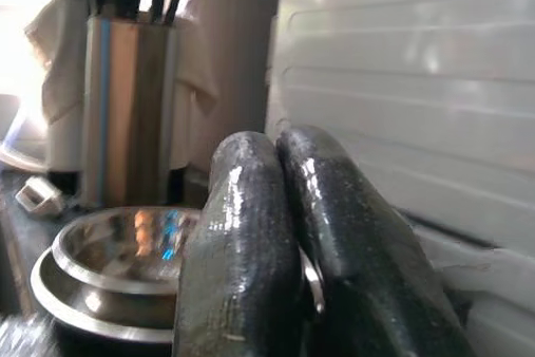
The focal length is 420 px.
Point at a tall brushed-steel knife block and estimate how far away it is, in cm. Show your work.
Pixel: (131, 67)
Edges: (84, 111), (172, 115)
Size in the image = √((172 − 84)² + (115 − 111)²) = 88 px
True size ≈ 10.2 cm
Distance = focal length × true size / size in the image = 420 × 10.2 / 88 = 48.7 cm
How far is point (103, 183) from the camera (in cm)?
49.6
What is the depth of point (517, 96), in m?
0.397
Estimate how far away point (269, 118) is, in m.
0.686
